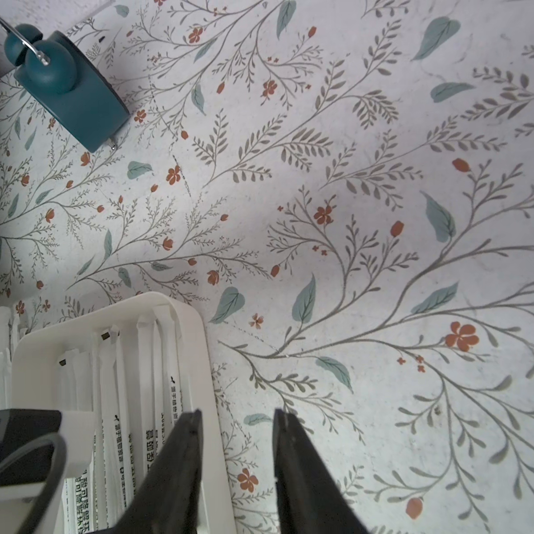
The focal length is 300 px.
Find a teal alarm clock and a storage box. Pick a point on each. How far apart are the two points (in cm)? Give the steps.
Teal alarm clock: at (72, 93), depth ≈ 25.8 cm
Storage box: at (108, 320), depth ≈ 26.2 cm
Gap in the image plane ≈ 18.6 cm
Depth gap = 26.2 − 25.8 = 0.4 cm
Total distance = √(gap in the image plane² + depth gap²) = √(18.6² + 0.4²) = 18.6 cm
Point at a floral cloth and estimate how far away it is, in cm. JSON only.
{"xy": [413, 232], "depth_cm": 19.1}
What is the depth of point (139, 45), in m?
0.33
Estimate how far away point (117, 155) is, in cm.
31.5
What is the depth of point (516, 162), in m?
0.17
